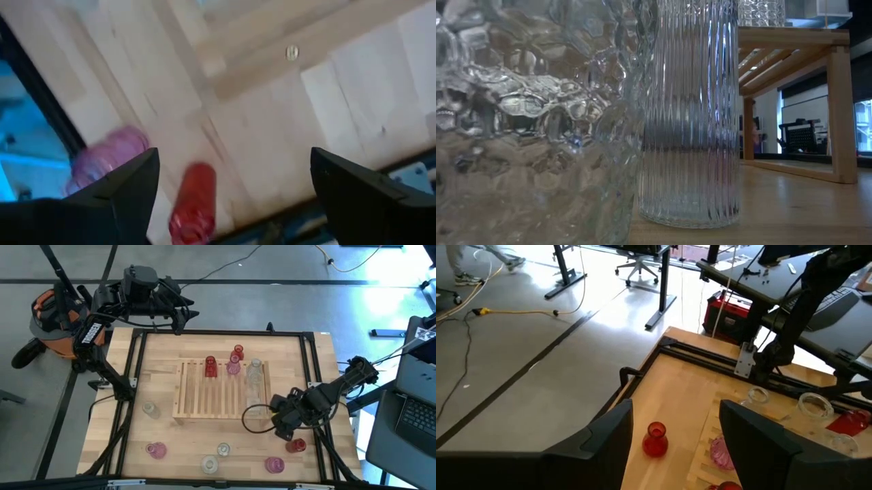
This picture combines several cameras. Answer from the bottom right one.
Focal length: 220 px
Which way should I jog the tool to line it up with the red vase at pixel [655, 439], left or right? Left
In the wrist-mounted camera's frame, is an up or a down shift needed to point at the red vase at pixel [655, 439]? Down
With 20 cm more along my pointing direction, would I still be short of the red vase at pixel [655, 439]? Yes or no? Yes
